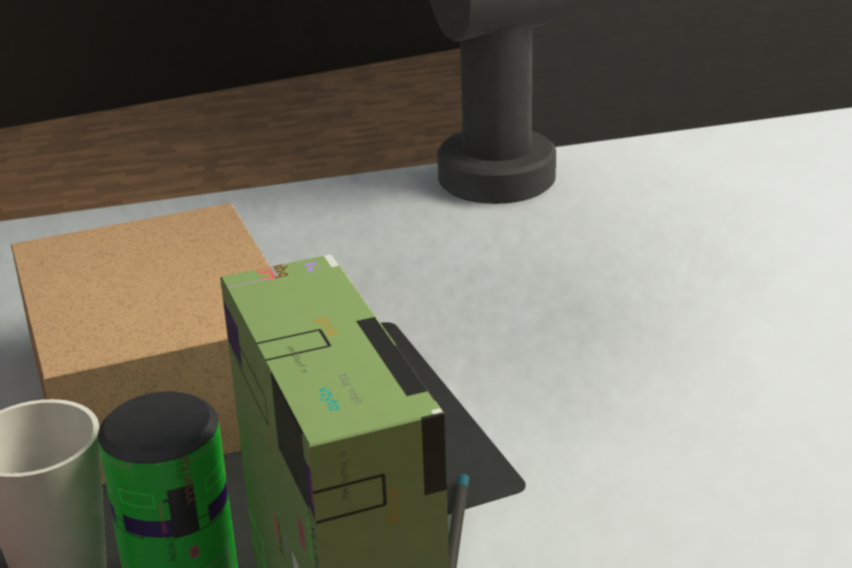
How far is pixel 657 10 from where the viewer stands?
198.2 centimetres

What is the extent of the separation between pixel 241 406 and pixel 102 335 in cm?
20.9

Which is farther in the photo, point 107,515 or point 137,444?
point 107,515

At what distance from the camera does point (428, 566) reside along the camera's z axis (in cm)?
60.4

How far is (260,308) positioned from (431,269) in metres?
0.487

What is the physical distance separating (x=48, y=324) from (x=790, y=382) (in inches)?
20.73

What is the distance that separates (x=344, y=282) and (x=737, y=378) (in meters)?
0.406

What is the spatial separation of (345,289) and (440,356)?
35.0cm

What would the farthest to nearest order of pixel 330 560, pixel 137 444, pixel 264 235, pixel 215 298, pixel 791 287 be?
pixel 264 235
pixel 791 287
pixel 215 298
pixel 137 444
pixel 330 560

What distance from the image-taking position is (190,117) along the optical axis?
3096 millimetres

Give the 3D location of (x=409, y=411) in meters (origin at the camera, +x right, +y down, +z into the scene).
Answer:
(-0.007, 0.055, 0.569)

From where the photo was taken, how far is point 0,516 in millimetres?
736

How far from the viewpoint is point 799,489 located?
0.852 metres

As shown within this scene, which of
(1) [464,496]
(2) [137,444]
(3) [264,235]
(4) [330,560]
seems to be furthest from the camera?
(3) [264,235]

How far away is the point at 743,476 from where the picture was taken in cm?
86.6

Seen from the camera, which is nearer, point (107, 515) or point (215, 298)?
point (107, 515)

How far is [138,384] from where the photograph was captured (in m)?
0.854

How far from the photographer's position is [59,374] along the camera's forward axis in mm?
831

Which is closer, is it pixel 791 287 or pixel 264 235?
pixel 791 287

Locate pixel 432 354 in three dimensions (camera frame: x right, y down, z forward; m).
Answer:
(0.005, 0.054, 1.010)

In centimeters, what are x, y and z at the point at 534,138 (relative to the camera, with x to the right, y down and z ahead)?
(10.6, -14.1, 128.5)

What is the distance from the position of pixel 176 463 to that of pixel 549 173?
2.077 feet

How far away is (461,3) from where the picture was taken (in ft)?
3.799
